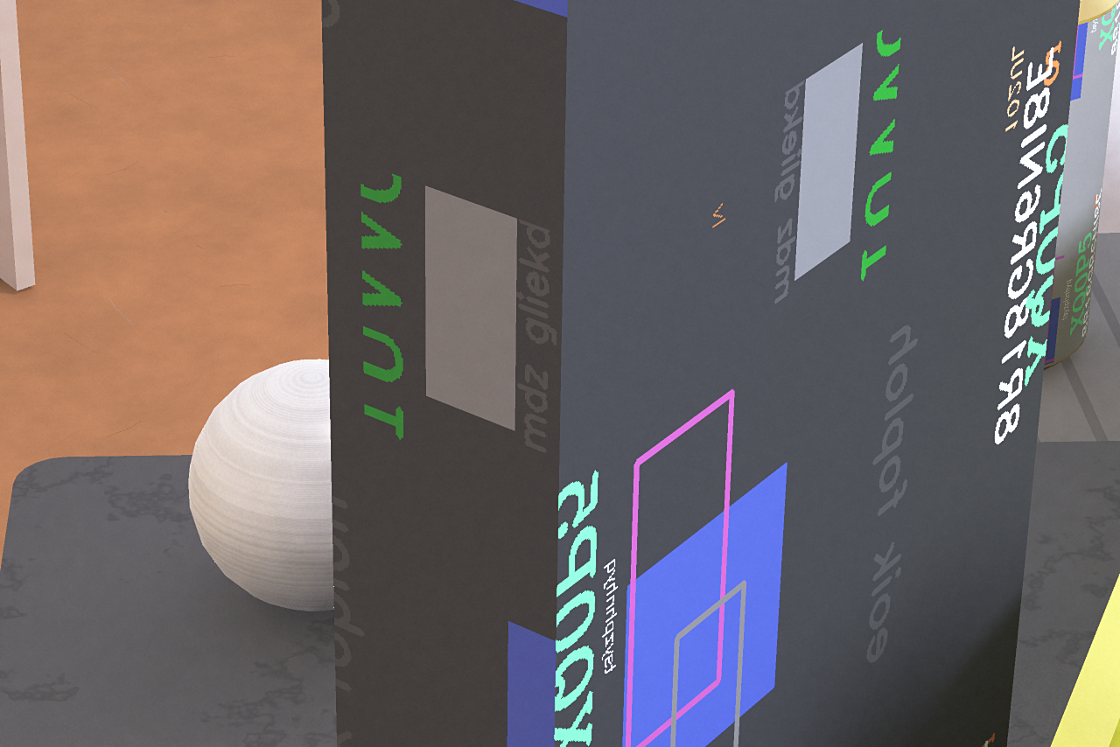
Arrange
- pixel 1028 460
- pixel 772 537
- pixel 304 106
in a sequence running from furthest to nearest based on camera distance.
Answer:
1. pixel 304 106
2. pixel 1028 460
3. pixel 772 537

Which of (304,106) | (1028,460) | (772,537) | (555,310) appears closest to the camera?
(555,310)

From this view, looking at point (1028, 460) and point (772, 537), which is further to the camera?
point (1028, 460)

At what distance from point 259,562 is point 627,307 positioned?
28.6cm

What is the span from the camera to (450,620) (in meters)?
0.69

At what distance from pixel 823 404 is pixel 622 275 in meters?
0.10

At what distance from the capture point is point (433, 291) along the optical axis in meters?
0.65

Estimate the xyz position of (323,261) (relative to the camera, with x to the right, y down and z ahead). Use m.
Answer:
(-0.159, -0.076, 2.385)

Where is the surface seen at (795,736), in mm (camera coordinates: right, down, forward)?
(51, 79, 771)

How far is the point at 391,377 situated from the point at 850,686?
168 millimetres

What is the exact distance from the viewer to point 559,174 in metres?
0.62

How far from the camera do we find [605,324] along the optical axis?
0.65m

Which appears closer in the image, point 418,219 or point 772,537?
point 418,219

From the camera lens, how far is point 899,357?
0.75 meters

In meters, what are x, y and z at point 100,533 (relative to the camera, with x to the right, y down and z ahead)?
(-0.127, 0.044, 0.980)

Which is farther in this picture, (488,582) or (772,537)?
(772,537)

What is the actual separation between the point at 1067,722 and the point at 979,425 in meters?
0.07

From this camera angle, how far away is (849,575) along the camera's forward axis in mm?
768

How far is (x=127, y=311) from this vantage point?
2322mm

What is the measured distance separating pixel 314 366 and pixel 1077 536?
0.22m

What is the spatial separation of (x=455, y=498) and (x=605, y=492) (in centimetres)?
2.8

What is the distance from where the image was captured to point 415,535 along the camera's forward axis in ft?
2.23

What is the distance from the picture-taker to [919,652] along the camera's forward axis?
0.81 metres
